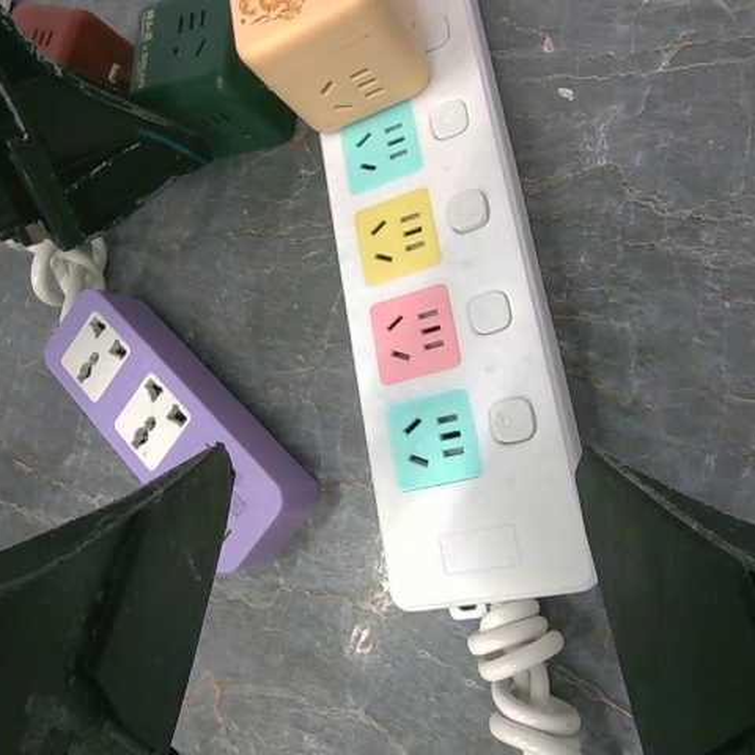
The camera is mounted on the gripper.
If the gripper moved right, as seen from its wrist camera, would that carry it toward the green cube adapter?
no
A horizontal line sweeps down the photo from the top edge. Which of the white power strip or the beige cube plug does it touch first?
the beige cube plug
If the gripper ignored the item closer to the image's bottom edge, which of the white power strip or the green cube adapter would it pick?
the green cube adapter
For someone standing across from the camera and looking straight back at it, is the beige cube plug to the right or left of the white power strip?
right
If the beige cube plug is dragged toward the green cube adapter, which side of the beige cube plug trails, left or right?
right
